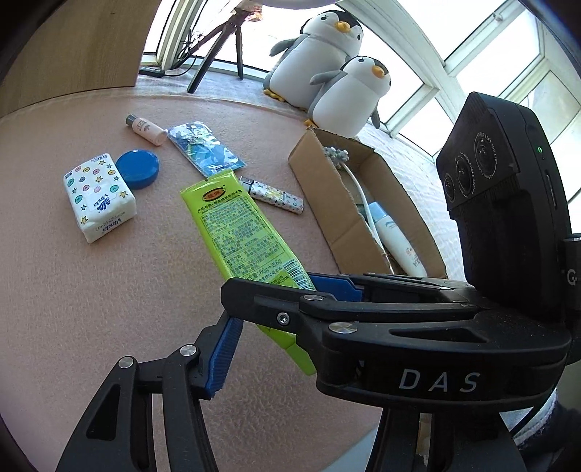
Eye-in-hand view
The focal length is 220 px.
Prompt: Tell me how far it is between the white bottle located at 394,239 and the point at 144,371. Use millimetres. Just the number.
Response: 316

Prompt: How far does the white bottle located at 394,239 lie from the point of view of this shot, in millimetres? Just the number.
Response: 297

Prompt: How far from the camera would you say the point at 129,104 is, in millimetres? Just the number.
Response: 218

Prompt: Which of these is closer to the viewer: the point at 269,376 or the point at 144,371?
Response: point at 144,371

